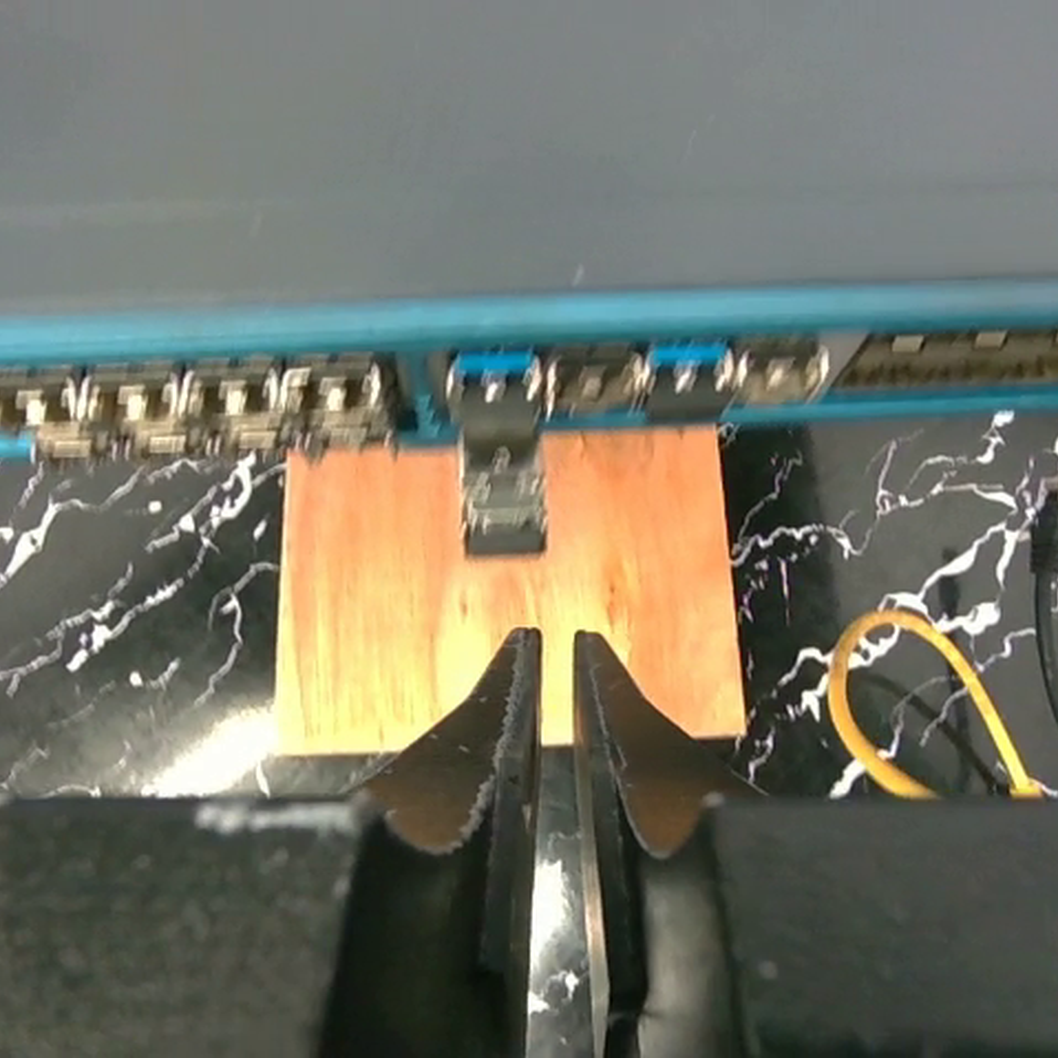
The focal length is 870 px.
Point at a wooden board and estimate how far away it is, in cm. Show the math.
Position in the image: (383, 597)
Edge pixels: (282, 603), (732, 580)
Size in the image = sqrt((732 - 282)^2 + (603 - 580)^2) = 451 px
Actual size: about 22.1 cm
Depth = focal length * actual size / size in the image = 870 * 22.1 / 451 = 42.6 cm
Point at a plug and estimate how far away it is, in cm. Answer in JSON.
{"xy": [506, 502], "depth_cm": 13.6}
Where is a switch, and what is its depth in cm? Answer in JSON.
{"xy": [557, 131], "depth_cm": 12.9}
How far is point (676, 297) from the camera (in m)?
0.12
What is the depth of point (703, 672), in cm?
40.9
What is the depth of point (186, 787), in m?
0.41
